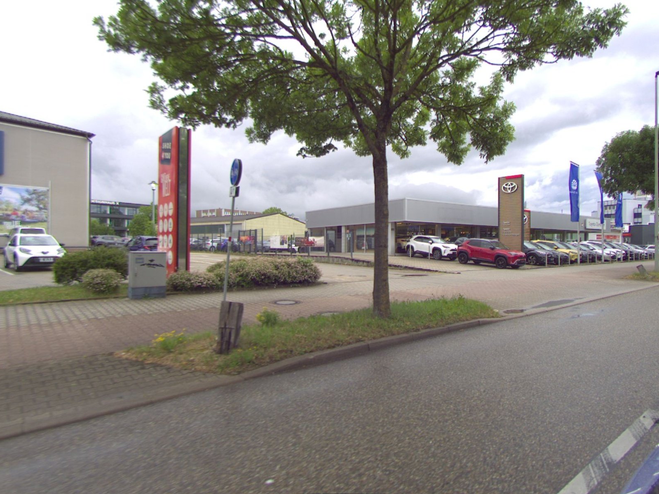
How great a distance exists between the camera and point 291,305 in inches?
366

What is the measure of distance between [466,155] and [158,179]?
8.81 m

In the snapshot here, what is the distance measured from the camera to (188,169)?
1149cm

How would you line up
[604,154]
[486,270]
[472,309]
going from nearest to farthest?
[472,309]
[486,270]
[604,154]

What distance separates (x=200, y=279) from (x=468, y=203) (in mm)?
25484

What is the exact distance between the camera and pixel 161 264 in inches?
401

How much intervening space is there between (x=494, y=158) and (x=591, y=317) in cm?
387

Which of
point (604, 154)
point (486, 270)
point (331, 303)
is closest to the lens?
point (331, 303)

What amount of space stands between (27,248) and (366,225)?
2216cm

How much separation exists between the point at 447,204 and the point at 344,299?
22142mm

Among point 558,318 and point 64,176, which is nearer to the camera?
point 558,318

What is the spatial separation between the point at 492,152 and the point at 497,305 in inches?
142

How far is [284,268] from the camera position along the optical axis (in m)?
12.9

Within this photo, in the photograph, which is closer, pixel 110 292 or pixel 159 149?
pixel 110 292

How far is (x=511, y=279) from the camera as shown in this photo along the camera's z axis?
645 inches

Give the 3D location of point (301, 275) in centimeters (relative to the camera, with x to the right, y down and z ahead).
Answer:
(-90, 88, 1305)

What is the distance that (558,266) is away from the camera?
2472 cm

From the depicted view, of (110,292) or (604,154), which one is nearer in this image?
(110,292)

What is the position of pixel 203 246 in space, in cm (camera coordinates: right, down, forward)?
(-1469, -11, 4832)

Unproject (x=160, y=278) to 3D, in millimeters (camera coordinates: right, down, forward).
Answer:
(-4144, 753, 10234)

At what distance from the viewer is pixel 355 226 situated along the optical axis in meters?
34.6

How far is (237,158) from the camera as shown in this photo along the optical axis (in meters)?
9.30

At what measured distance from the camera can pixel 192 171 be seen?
448 inches
